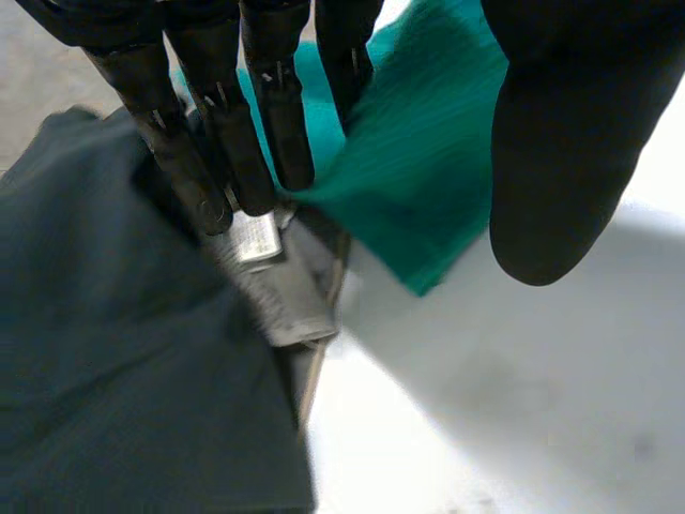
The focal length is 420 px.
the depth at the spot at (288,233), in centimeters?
25.8 centimeters
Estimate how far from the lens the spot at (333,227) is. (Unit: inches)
9.6 inches
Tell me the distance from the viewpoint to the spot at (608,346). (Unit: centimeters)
13.9 centimeters
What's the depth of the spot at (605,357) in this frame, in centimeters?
13.9 centimeters
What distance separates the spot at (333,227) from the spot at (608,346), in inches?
5.9 inches
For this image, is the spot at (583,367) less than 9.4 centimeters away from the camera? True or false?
false
